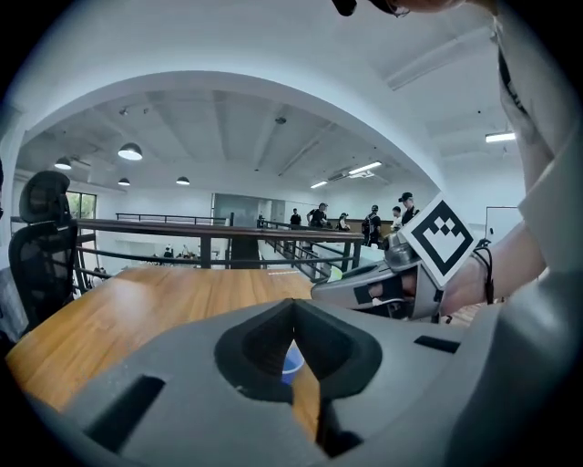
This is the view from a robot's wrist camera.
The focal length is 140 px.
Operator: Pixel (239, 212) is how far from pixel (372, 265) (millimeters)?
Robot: 6815 mm
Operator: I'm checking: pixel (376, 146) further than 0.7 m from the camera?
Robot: yes
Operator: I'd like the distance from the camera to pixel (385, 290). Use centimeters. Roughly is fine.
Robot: 12 cm
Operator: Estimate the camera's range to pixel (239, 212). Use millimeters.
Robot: 6374 mm
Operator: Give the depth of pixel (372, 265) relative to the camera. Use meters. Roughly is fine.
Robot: 0.18 m
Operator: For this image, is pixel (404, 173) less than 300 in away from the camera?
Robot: yes
